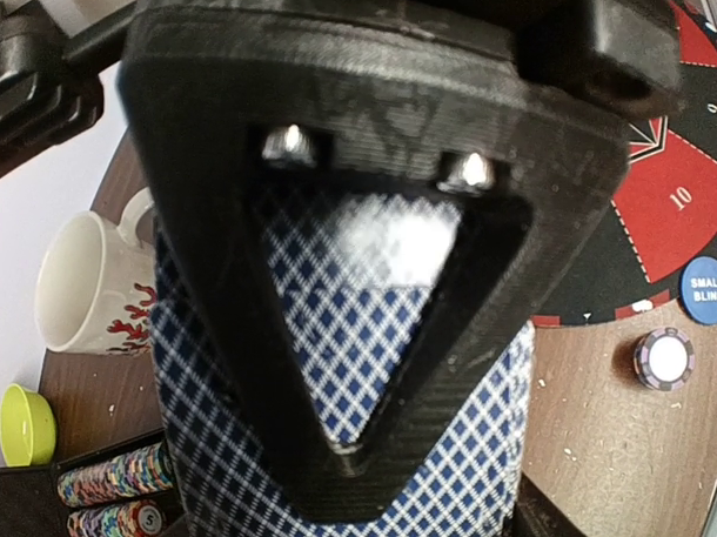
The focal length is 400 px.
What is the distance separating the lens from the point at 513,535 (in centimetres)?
6.4

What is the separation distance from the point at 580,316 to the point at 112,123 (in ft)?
1.902

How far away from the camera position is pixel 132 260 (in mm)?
219

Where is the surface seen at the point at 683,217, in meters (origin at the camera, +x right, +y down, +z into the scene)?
(0.240, -0.040, 0.223)

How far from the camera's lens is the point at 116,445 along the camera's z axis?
28.6 centimetres

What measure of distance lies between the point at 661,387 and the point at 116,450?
0.427 m

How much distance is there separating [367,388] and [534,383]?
0.706 ft

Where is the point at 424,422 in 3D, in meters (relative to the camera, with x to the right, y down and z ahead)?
(0.010, 0.022, 0.054)

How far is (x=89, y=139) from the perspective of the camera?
0.423 meters

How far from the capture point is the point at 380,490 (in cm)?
5.8

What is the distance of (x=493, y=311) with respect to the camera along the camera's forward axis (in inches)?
1.91

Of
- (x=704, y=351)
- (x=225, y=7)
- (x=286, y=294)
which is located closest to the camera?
(x=225, y=7)

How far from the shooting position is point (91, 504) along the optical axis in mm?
284

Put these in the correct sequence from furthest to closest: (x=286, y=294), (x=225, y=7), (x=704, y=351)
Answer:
(x=704, y=351) → (x=286, y=294) → (x=225, y=7)

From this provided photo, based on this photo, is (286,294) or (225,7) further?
(286,294)

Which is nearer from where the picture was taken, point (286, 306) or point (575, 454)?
point (286, 306)

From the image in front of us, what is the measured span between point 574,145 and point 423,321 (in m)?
0.032

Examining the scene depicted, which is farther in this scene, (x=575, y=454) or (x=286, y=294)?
(x=575, y=454)

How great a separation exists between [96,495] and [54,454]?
15.8cm

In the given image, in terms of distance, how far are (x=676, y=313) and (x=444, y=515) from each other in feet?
0.832

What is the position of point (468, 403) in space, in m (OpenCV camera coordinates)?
(0.018, 0.022, 0.060)

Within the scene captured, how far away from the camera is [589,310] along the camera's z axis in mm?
232

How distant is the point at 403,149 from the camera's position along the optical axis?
3.9 cm
